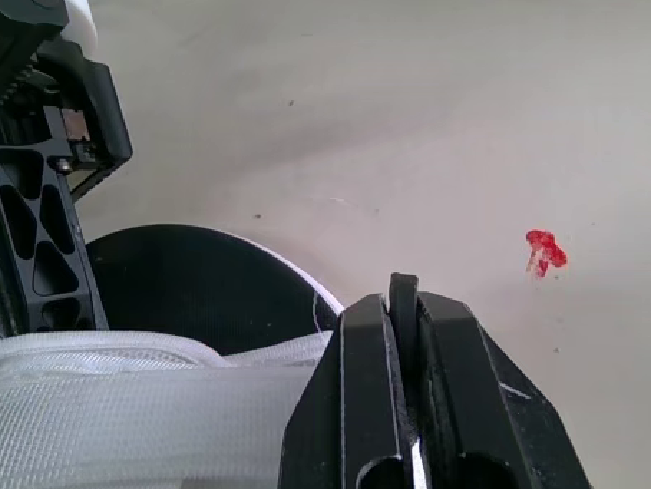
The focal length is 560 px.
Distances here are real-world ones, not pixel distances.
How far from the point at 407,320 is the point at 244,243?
9.0 centimetres

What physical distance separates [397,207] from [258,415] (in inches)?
4.11

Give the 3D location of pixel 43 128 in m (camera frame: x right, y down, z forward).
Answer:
(-0.071, -0.029, 0.145)

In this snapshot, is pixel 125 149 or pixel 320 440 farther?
pixel 125 149

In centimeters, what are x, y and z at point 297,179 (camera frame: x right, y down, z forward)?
(-1.0, -2.2, 19.7)

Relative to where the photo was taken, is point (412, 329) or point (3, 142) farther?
point (3, 142)

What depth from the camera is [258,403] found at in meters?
0.10

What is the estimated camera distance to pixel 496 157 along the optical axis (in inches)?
7.28

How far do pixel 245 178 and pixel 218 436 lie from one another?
121 mm

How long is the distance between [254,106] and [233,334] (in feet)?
0.33

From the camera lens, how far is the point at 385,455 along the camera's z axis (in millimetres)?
59

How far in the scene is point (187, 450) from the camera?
95 mm

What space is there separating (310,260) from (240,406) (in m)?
0.09

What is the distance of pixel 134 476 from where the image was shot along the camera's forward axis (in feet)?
0.31

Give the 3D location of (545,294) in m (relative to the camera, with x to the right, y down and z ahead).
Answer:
(0.064, 0.015, 0.156)

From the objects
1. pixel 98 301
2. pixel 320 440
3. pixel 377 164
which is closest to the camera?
pixel 320 440

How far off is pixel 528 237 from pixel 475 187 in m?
0.03

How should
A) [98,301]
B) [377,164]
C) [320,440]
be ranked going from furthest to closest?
[377,164]
[98,301]
[320,440]

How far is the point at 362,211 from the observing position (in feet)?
0.61

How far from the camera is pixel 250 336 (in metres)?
0.15

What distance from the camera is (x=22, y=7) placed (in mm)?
112

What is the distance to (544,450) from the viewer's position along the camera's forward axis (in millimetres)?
60

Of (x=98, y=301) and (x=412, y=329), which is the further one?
(x=98, y=301)
